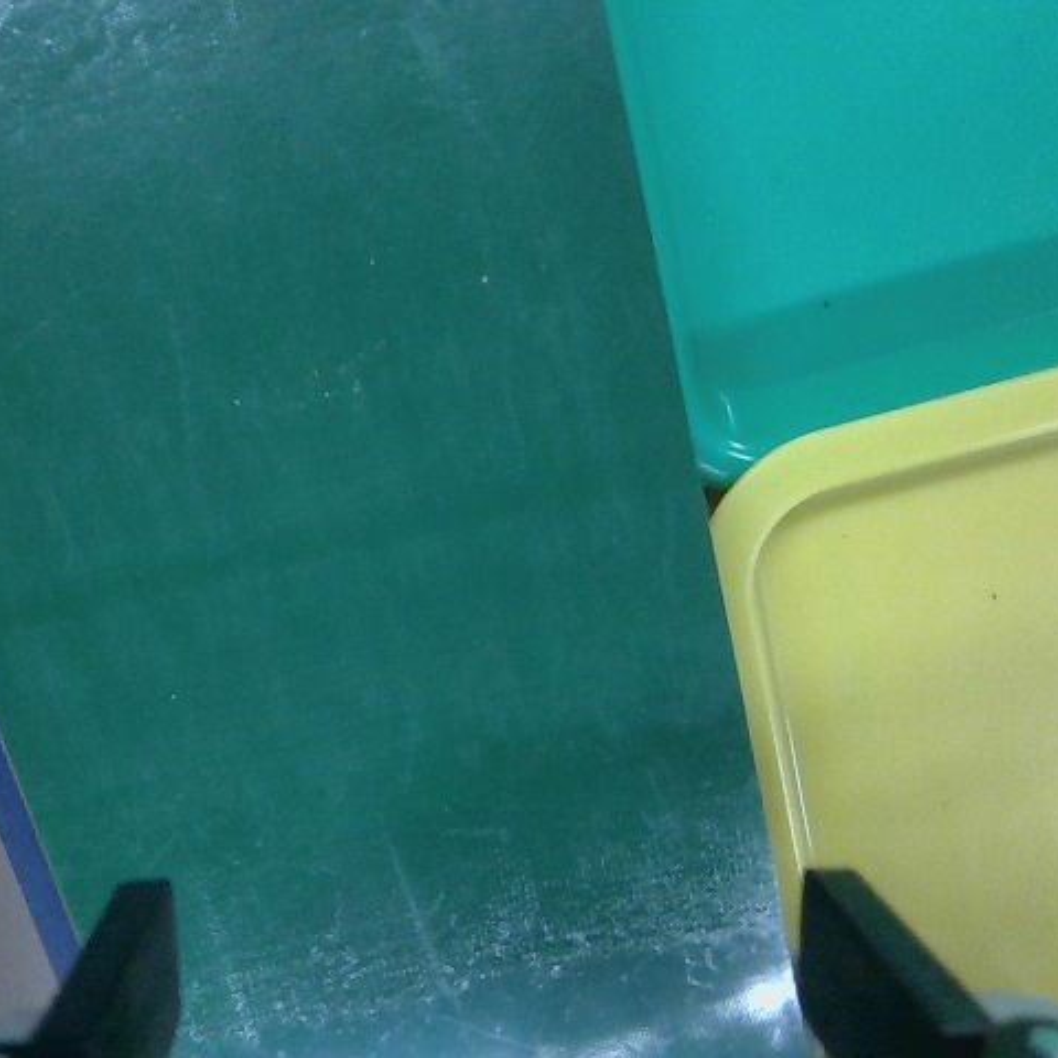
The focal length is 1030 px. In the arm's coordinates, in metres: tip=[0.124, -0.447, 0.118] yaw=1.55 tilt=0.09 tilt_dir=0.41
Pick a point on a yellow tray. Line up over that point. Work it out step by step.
Yellow tray: at (913, 556)
Going straight down, the gripper lands at: (452, 755)
Gap right in the picture ≈ 0.132 m
Gap up in the picture ≈ 0.024 m
Picture right, in the arm's axes = (cos(yaw), sin(yaw)) = (cos(1.55), sin(1.55)) = (0.021, 1.000)
Picture up, in the arm's axes = (-sin(yaw), cos(yaw)) = (-1.000, 0.021)
Move = gap right · picture right + gap up · picture up = 0.132 · (0.021, 1.000) + 0.024 · (-1.000, 0.021) = (-0.021, 0.133) m
Goal = tip + move = (0.124, -0.447) + (-0.021, 0.133) = (0.103, -0.314) m
Distance to move = √((-0.021)² + 0.133²) = 0.135 m
Lined up before the move (within 0.02 m)? 0.135 ≥ 0.02, so no
